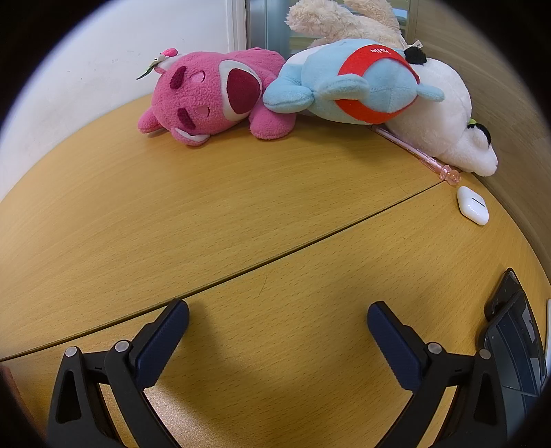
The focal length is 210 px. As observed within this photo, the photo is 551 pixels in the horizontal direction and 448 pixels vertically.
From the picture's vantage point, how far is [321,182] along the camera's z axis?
0.17m

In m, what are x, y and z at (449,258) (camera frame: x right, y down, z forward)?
(0.137, 0.017, 0.127)

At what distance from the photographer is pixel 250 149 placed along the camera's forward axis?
0.21 metres

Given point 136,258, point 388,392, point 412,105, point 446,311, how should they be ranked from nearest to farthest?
point 388,392 < point 446,311 < point 136,258 < point 412,105

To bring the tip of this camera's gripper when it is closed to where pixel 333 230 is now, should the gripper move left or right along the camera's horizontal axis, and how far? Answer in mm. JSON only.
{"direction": "right", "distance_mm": 38}

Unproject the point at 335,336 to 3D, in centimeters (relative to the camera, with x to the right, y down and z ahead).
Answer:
(3.1, 5.2, 10.1)

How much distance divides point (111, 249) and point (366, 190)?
0.22 meters

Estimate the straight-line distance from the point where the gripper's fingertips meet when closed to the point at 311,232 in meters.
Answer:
0.05

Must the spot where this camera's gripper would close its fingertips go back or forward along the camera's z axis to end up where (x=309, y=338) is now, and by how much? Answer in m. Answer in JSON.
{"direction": "back", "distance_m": 0.029}

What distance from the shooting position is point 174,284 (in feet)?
0.39

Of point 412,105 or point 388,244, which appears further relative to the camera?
point 412,105

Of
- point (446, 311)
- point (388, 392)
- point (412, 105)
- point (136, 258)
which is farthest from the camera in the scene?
point (412, 105)

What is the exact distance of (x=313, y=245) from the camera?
0.445ft

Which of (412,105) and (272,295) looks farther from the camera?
(412,105)

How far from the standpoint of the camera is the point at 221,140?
224mm

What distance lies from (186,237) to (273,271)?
0.07 meters

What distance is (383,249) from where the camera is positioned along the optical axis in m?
0.13

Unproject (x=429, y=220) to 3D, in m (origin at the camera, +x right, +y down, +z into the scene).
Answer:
(0.134, -0.016, 0.151)

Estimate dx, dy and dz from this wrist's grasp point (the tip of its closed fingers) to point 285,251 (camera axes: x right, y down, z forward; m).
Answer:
(0.004, -0.028, 0.004)

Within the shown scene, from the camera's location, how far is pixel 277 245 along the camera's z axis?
136 mm

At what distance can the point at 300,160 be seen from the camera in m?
0.20

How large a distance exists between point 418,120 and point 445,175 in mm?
71

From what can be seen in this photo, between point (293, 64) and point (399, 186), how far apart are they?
183 millimetres

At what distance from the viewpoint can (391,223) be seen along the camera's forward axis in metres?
0.15

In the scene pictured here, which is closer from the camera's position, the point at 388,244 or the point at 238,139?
the point at 388,244

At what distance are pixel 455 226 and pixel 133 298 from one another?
268 mm

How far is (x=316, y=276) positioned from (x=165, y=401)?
11.5 cm
